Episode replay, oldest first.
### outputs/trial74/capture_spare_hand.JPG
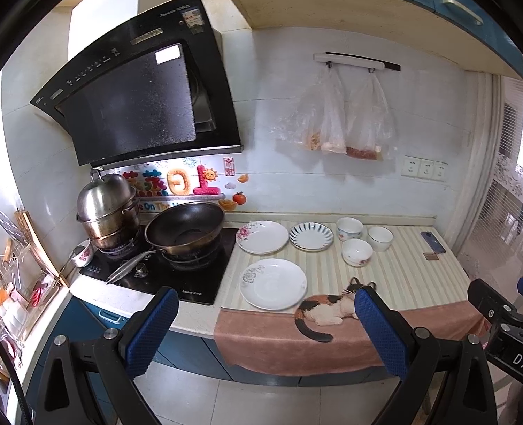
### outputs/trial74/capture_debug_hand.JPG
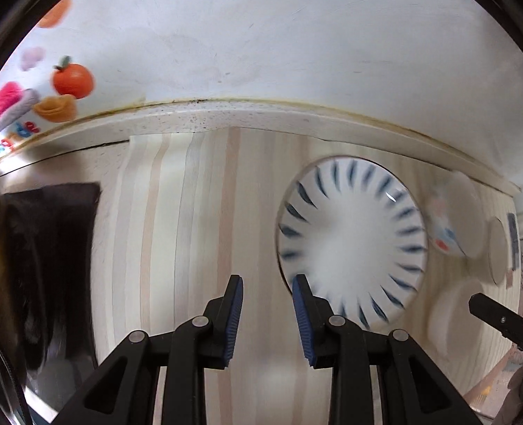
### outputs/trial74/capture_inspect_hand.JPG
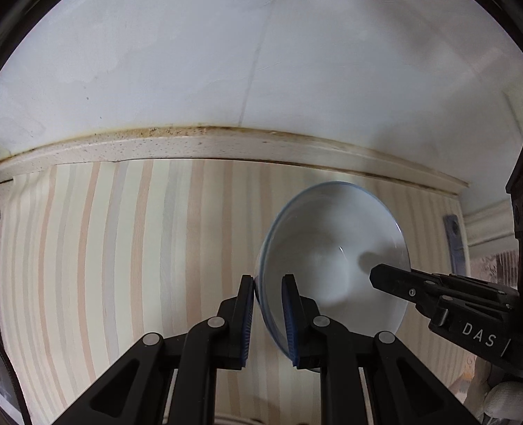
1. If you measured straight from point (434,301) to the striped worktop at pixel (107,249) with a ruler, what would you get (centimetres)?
28.7 centimeters
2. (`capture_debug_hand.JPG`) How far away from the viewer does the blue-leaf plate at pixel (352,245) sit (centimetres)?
21.1 centimeters
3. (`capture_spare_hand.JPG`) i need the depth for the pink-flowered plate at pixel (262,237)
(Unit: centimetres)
82.6 centimeters
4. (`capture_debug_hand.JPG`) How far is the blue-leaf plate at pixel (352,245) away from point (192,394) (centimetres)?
21.0 centimeters
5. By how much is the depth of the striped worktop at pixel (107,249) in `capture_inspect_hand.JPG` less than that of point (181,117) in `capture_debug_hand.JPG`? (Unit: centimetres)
3.1 centimeters
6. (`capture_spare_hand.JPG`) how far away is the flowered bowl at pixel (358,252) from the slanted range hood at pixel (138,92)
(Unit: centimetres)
85.1 centimeters
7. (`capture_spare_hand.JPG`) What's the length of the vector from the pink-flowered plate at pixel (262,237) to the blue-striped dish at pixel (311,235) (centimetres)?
19.3 centimeters
